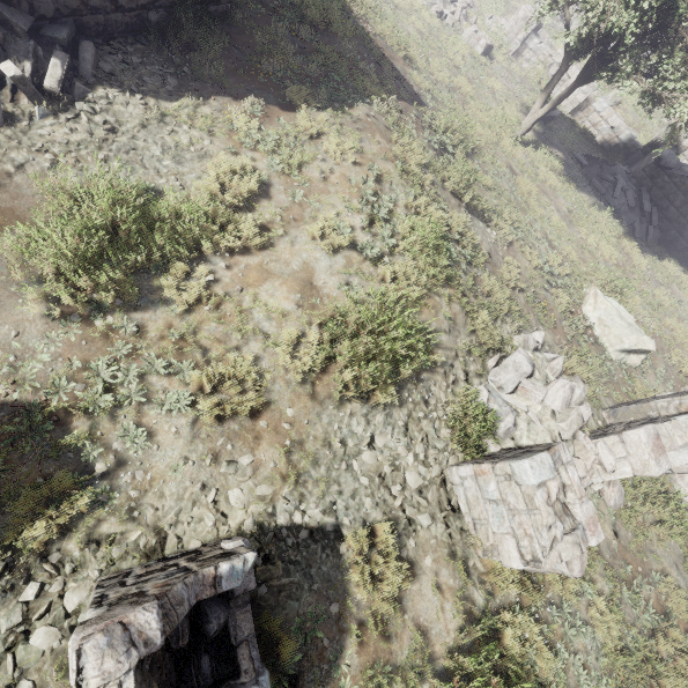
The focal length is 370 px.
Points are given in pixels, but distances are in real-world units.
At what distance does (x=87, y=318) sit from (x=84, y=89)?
182 inches

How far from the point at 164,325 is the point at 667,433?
8.97 meters

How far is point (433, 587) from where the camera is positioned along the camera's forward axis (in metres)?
4.93

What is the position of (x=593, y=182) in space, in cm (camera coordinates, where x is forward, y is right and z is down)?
(1623, 1093, -711)

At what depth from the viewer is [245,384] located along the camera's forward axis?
16.8ft

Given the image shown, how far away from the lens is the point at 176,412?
15.5 ft

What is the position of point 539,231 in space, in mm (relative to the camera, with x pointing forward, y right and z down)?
(12328, 6486, -3742)

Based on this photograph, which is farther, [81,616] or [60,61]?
[60,61]

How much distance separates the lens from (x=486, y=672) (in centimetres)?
449

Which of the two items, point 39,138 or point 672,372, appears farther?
point 672,372

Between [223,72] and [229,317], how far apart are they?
584 centimetres

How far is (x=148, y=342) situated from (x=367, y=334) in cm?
313

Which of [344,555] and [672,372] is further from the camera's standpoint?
[672,372]

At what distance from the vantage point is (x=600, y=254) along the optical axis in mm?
13355

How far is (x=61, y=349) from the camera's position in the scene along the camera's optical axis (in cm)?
459

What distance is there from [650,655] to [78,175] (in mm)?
11763

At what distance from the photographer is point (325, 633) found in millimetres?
4229

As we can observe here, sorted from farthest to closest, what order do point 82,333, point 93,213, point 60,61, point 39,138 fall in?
point 60,61, point 39,138, point 93,213, point 82,333

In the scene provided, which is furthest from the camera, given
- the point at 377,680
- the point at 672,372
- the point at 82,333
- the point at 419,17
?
the point at 419,17

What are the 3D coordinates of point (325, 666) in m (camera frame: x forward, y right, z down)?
(4.07, -0.21, 3.49)

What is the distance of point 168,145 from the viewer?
22.1ft

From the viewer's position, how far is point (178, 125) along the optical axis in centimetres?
706

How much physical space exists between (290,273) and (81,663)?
16.4 ft
